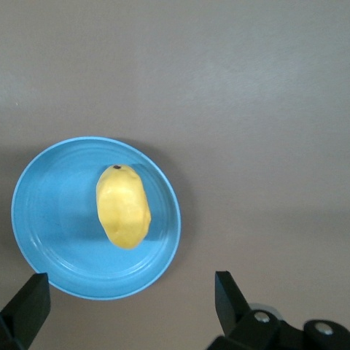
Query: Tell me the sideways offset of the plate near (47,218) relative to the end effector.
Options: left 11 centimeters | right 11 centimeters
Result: left 11 centimeters
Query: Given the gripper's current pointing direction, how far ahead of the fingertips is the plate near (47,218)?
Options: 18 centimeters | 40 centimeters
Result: 18 centimeters
